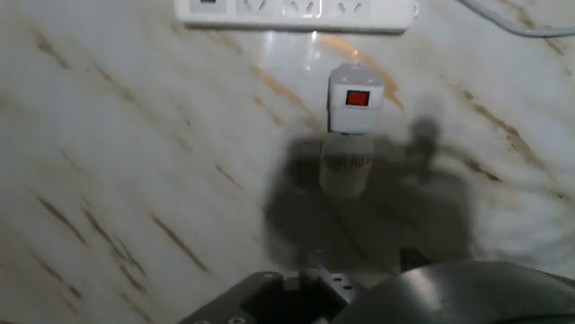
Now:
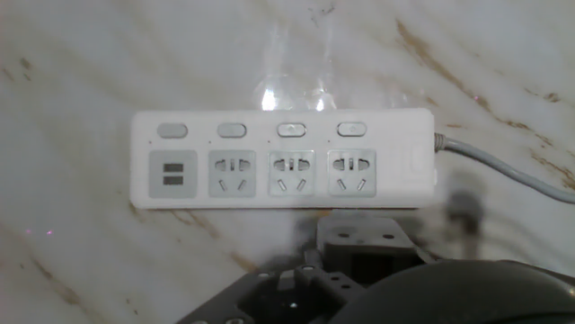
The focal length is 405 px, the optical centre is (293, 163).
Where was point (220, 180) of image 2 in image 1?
[245, 1]
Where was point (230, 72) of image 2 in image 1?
out of view
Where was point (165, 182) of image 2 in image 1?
[202, 0]
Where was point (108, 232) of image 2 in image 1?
[155, 46]
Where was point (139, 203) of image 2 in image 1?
[181, 16]
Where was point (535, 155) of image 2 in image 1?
out of view
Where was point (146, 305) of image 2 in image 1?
[187, 105]
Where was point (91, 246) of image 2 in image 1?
[142, 56]
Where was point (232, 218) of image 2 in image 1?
[253, 38]
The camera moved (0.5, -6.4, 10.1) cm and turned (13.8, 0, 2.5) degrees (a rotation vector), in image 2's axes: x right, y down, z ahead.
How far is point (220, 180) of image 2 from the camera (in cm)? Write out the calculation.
Same point in image 1: (245, 1)
Lens distortion: small
Corrected for the turn = (245, 1) rotated by (-13.8, 0, -2.5) degrees = (243, 108)
Disparity in y = 108 − 180 = -72 px
Pixels from centre = 108 − 163 = -55 px
Depth = (focal length × move down − pixels from centre × move ahead) / disparity = (405 × (-6.4) − (-55) × 10.1) / (-72) = (-2592 − (-555.5)) / (-72) = -2036.5 / (-72) = 28.3 cm
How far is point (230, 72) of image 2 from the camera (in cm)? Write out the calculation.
Same point in image 1: out of view, so can't triangulate
Depth ≈ 31.8 cm
